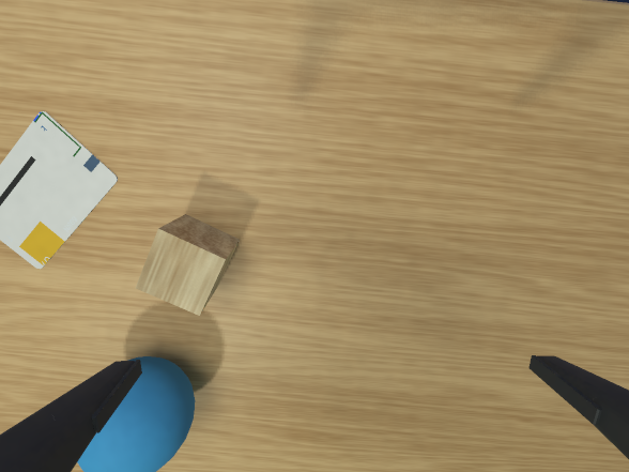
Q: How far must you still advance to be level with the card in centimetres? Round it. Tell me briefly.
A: 11 cm or so.
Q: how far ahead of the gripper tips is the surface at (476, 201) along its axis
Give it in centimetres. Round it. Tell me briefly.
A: Roughly 11 cm ahead of the tips.
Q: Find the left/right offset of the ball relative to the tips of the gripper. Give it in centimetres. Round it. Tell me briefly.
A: Estimate: 9 cm to the left.
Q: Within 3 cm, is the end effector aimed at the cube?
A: No.
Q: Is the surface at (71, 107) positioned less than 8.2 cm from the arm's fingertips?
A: No.
